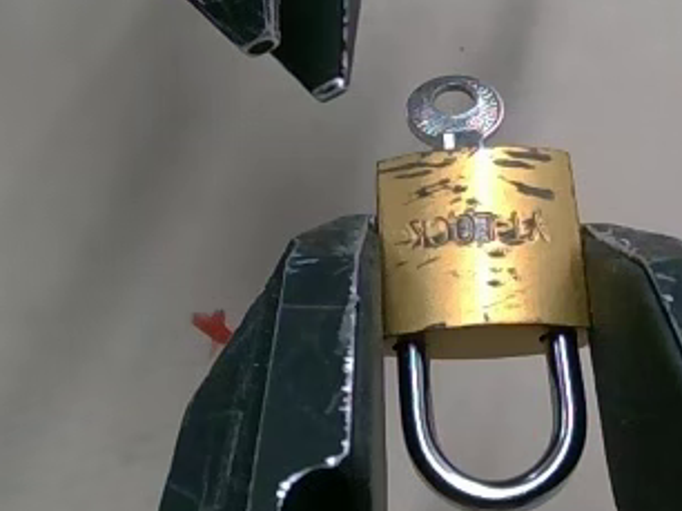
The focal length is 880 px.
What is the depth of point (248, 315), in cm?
8.2
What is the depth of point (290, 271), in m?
0.085
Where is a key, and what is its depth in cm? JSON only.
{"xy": [453, 108], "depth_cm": 11.6}
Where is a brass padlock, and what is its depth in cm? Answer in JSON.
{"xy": [480, 262], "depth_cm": 9.8}
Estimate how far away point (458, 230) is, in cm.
10.0
